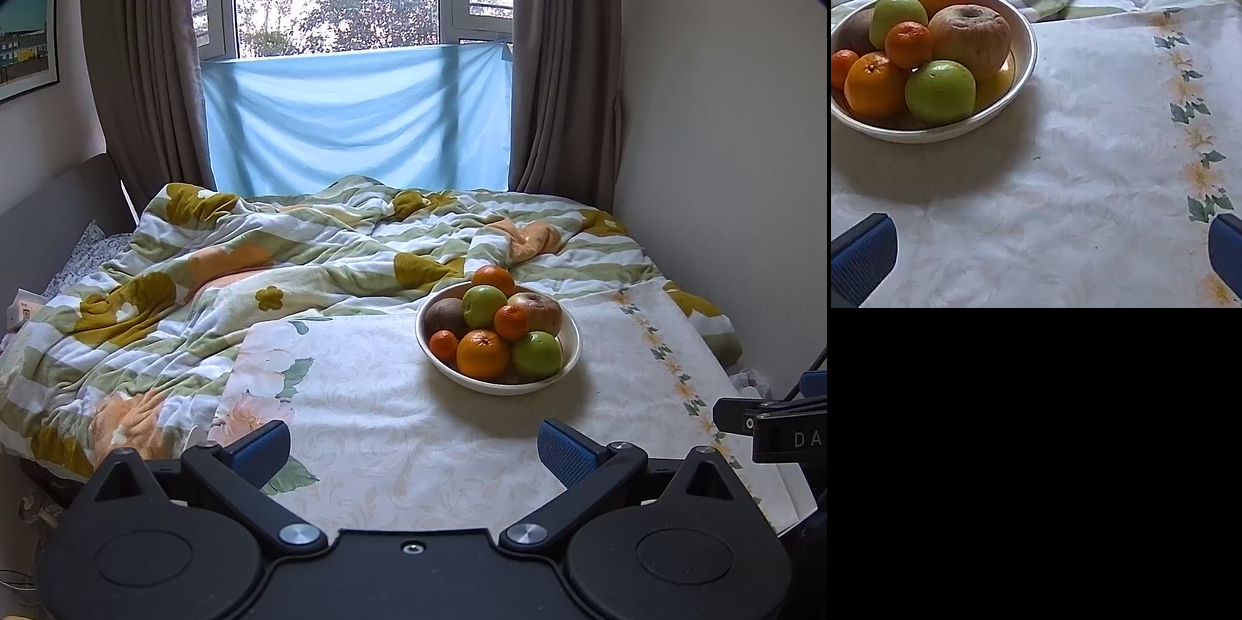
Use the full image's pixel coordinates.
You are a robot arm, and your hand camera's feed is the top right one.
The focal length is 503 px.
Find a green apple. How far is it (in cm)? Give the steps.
Pixel: (940, 89)
Edges: (905, 98), (975, 86)
Apparent size = √((975 − 905)² + (98 − 86)²) = 71 px
Actual size ≈ 5.4 cm
Depth = focal length × actual size ÷ apparent size = 503 × 5.4 ÷ 71 = 38.3 cm
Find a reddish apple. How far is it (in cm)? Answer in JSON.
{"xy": [970, 39], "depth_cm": 39.2}
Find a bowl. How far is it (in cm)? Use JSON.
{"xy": [1026, 64], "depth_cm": 42.1}
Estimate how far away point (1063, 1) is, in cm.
83.8
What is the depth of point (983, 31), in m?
0.396
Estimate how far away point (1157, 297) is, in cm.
31.1
